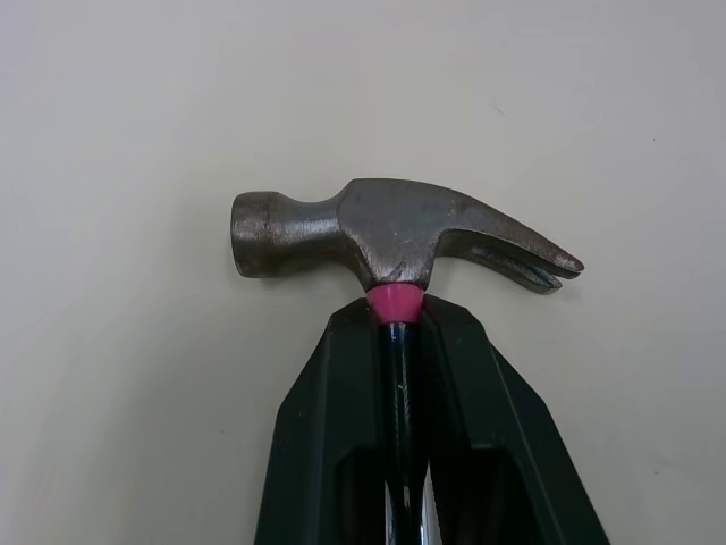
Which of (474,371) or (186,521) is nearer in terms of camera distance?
(474,371)

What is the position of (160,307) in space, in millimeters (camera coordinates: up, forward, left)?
(-8, 108, 50)

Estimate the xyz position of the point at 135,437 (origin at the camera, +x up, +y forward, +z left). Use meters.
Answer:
(-0.036, 0.096, 0.050)

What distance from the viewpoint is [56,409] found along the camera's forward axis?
0.10m

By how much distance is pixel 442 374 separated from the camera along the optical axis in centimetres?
6.8

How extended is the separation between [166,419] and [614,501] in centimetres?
9.4

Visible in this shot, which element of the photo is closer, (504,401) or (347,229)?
(504,401)

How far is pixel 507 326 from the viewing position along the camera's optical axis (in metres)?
0.10

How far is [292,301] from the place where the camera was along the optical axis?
0.11 m

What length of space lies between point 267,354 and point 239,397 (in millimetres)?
11

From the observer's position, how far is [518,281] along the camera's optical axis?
103mm

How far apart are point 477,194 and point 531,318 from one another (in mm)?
36

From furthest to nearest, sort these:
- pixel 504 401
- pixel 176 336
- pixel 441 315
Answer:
pixel 176 336 > pixel 441 315 > pixel 504 401

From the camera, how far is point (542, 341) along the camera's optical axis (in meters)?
0.10

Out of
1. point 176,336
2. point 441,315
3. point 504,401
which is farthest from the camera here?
point 176,336

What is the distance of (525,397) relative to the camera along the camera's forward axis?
0.214ft

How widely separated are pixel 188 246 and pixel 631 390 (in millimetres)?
109

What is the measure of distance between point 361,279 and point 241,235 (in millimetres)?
27

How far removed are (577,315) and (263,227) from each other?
0.07m

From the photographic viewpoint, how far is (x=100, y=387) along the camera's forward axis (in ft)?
0.33

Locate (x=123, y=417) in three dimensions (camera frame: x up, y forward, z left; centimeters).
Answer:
(-3.2, 9.8, 5.4)

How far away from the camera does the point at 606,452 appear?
0.09m
